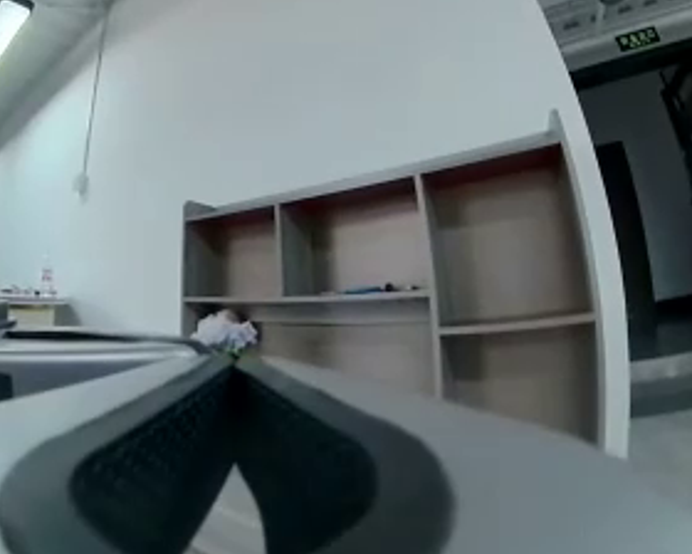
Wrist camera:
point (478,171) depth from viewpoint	68.5 centimetres.
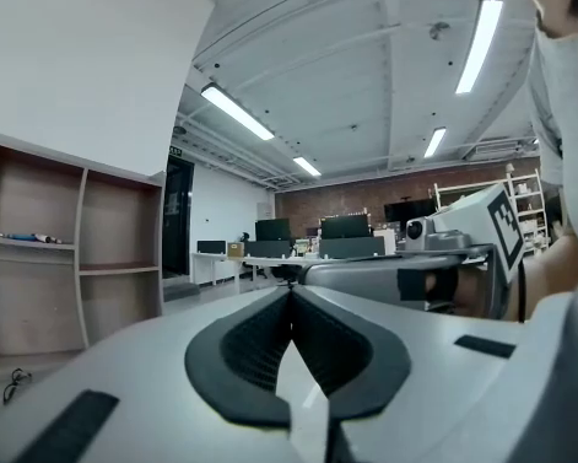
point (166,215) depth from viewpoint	373.5 centimetres.
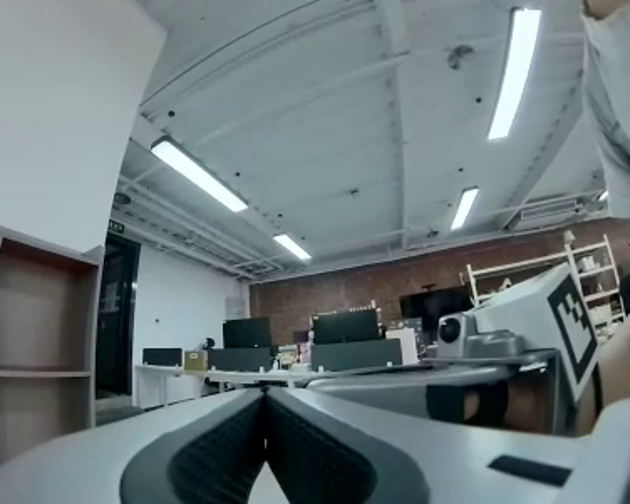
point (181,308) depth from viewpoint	395.6 centimetres.
